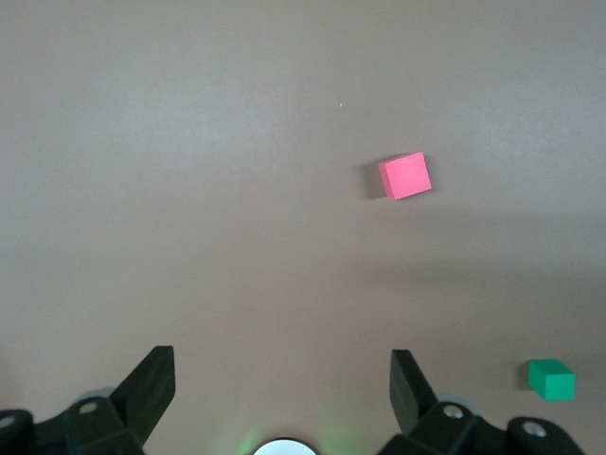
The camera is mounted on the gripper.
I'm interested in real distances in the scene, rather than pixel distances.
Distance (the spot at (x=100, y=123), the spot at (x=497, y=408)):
89 centimetres
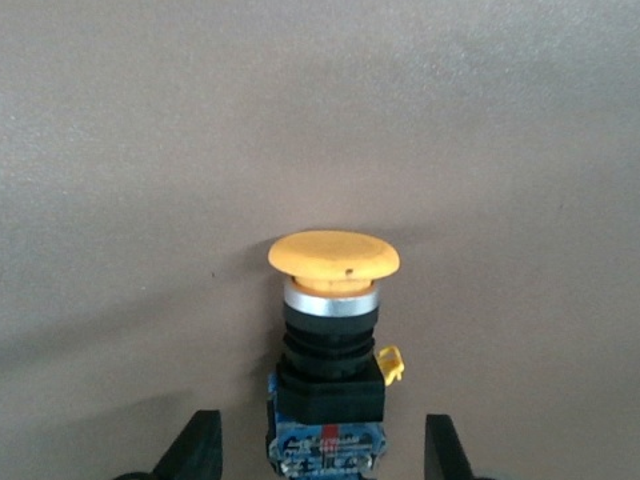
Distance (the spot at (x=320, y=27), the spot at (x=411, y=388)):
12 centimetres
